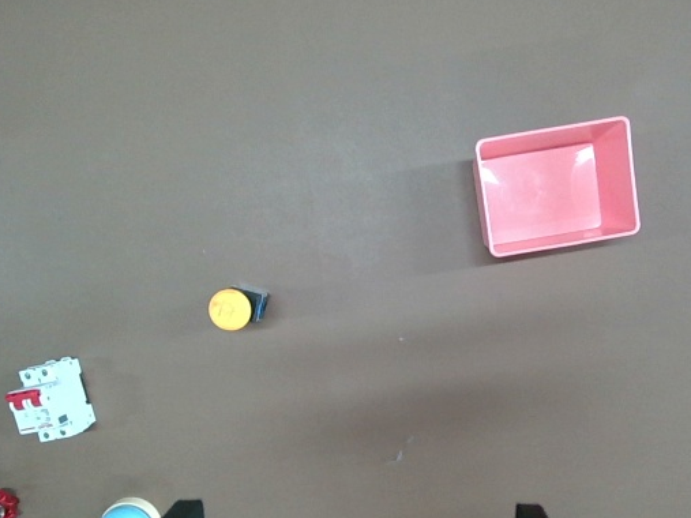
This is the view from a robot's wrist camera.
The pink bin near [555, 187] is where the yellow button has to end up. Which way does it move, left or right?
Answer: Right
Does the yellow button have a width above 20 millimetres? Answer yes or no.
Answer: Yes
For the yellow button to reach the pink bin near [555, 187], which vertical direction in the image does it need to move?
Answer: Up
